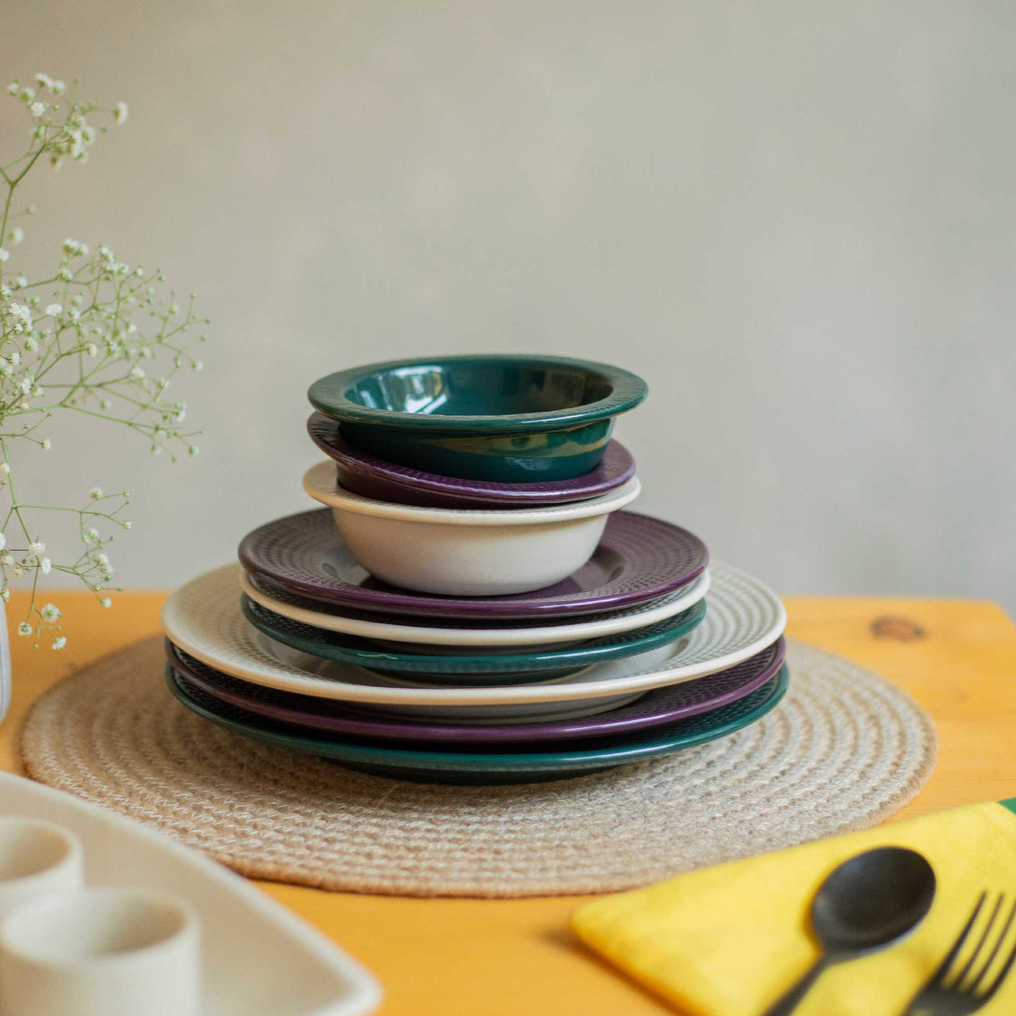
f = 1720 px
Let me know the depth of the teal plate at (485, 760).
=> 69.5cm.
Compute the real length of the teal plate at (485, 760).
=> 24.2cm.
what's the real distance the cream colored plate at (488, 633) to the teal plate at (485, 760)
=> 5.4cm.
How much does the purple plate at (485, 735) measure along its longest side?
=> 25.3cm.
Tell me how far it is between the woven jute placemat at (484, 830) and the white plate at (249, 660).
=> 12.7cm.
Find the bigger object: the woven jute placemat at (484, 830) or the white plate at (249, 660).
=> The woven jute placemat.
